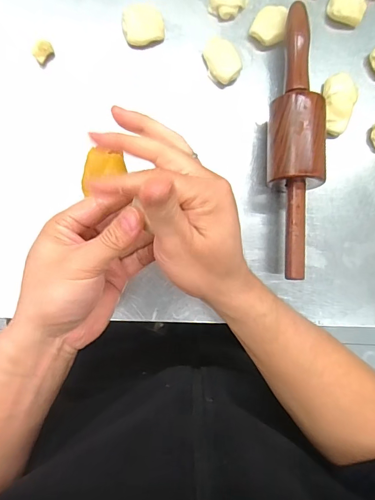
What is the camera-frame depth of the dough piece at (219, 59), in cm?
40.6
